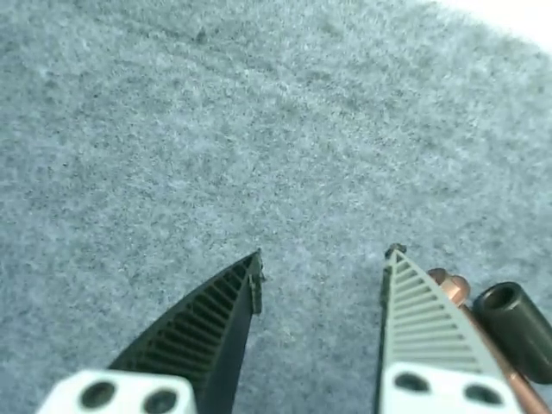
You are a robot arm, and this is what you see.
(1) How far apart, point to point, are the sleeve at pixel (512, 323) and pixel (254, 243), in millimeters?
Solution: A string stretched from the sleeve at pixel (512, 323) to pixel (254, 243) would measure 95 millimeters.
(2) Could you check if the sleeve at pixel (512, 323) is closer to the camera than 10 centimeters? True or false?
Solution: False.
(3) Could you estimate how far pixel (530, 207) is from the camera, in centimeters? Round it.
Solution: The estimated depth of pixel (530, 207) from the camera is 14 centimeters.
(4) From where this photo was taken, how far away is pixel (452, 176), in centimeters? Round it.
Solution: Along the camera's viewing axis, pixel (452, 176) is 14 centimeters out.
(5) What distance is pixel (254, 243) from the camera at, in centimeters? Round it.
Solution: Pixel (254, 243) appears at a camera distance of 15 centimeters.
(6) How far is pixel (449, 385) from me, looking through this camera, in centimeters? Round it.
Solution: Pixel (449, 385) sits 7 centimeters from the camera.
